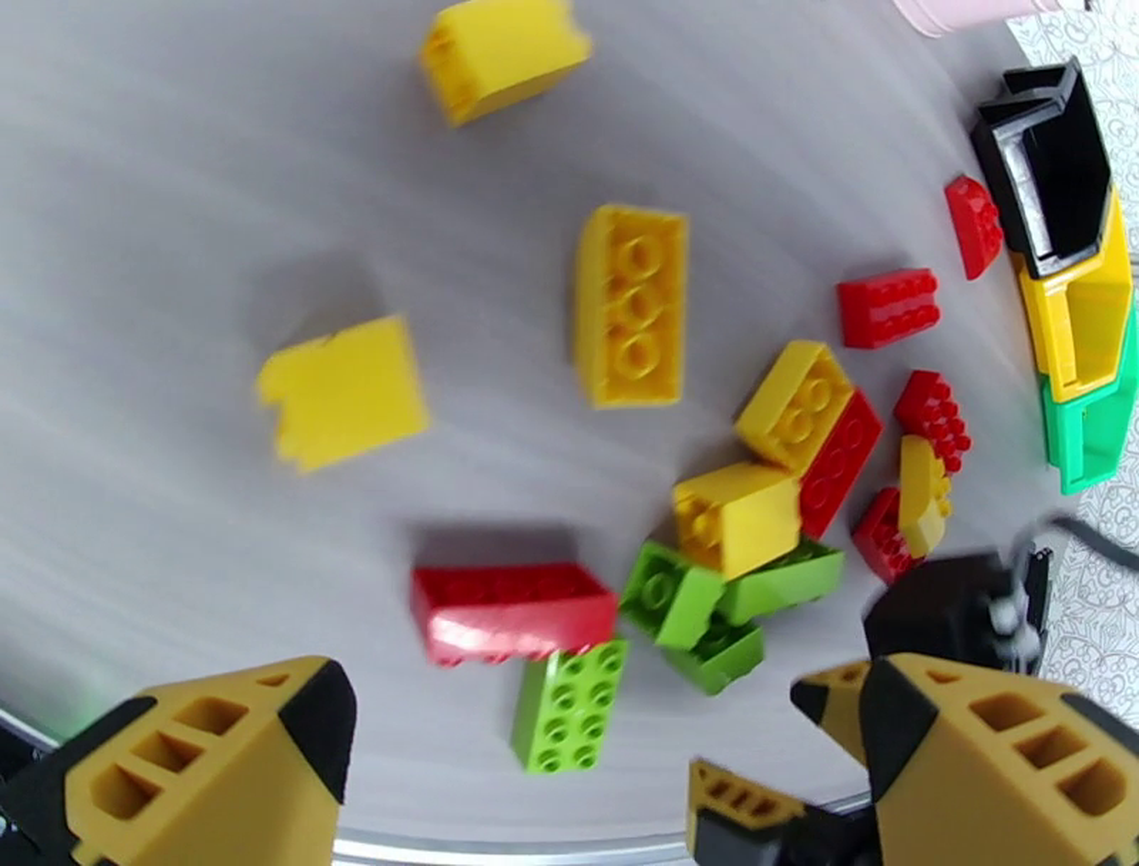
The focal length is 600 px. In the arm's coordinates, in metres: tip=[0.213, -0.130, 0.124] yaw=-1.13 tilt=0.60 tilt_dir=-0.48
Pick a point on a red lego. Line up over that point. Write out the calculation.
Red lego: at (491, 614)
Going straight down, the gripper lands at: (423, 526)
Error right in the image ≈ 0.012 m
Error up in the image ≈ -0.021 m
Image right, in the arm's axes = (cos(yaw), sin(yaw)) = (cos(-1.13), sin(-1.13)) = (0.427, -0.904)
Image up, in the arm's axes = (-sin(yaw), cos(yaw)) = (0.904, 0.427)
Move = error right · image right + error up · image up = 0.012 · (0.427, -0.904) + (-0.021) · (0.904, 0.427) = (-0.014, -0.020) m
Goal = tip + move = (0.213, -0.130) + (-0.014, -0.020) = (0.199, -0.150) m
Distance to move = √((-0.014)² + (-0.020)²) = 0.024 m
Lined up before moving (within 0.02 m)? 0.024 ≥ 0.02, so no
